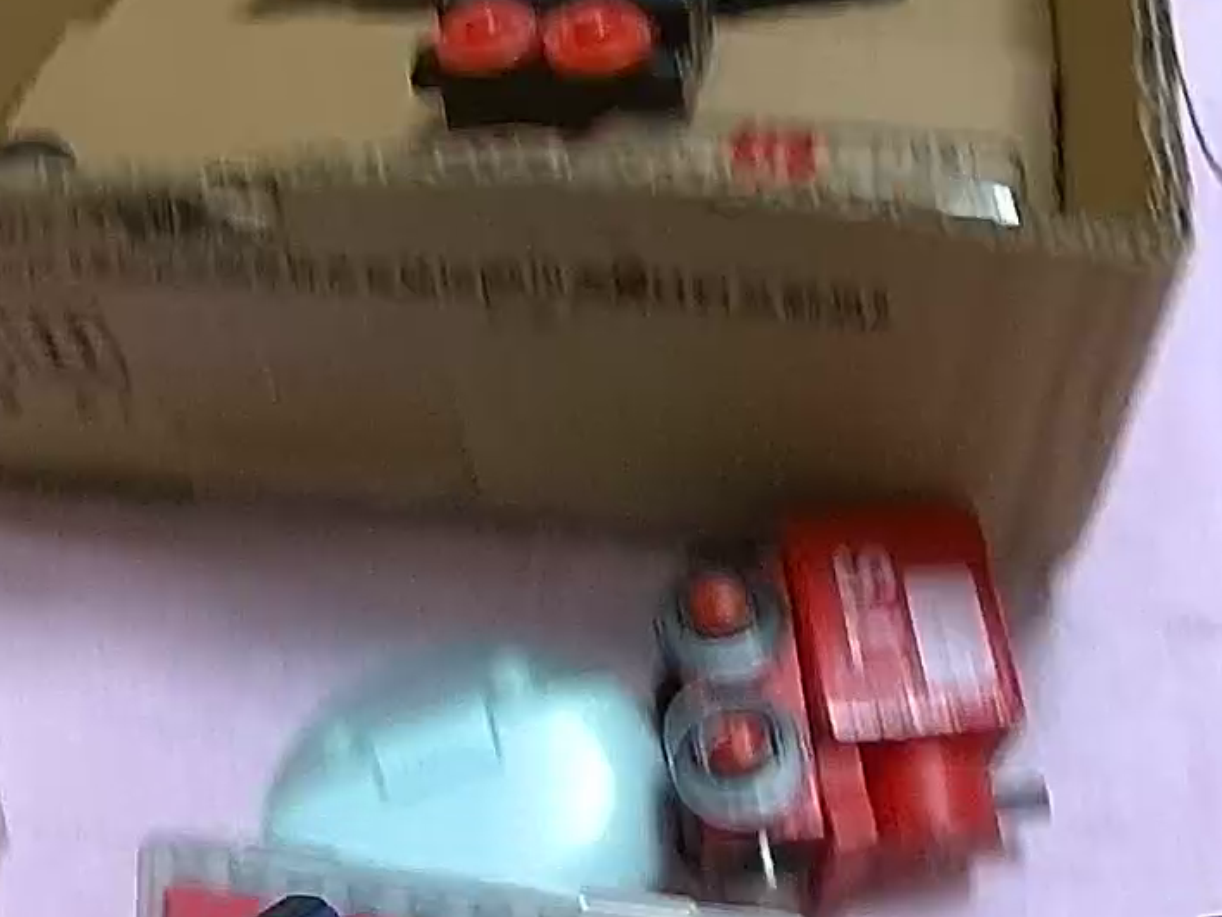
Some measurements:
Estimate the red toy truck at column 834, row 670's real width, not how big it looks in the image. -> ~4.8 cm
